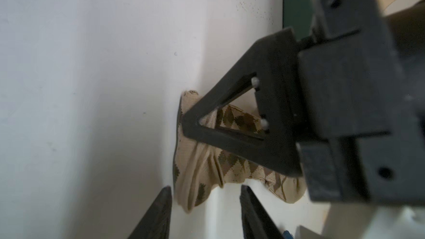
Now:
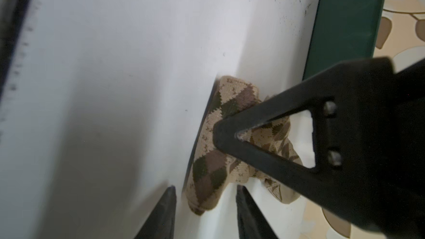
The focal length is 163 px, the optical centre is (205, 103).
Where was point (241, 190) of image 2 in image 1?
on the gripper
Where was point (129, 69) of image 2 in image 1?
[74, 89]
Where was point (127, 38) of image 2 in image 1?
[65, 63]
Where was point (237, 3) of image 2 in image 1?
[179, 4]
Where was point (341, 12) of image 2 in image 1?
out of view
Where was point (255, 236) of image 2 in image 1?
on the gripper
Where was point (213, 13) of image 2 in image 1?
[154, 19]
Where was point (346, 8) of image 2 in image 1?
out of view
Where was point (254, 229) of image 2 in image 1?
on the gripper
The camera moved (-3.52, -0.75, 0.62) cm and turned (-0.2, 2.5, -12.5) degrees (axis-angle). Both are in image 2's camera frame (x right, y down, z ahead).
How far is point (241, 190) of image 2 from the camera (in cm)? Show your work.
In image 1: it moves with the camera, so can't triangulate
Depth ≈ 8.7 cm
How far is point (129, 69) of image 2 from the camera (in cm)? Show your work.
In image 1: (74, 89)
Lens distortion: small
Corrected for the turn = (74, 89) rotated by (0.2, -2.5, 12.5) degrees = (68, 58)
Parallax in x = 68 - 129 = -61 px
Pixels from centre = 68 - 205 = -137 px
Depth = (focal length × move right - pixels from centre × move ahead) / parallax = (163 × (-3.52) - (-137) × 0.62) / (-61) = (-573.76 - (-84.94)) / (-61) = -488.82 / (-61) = 8.0 cm
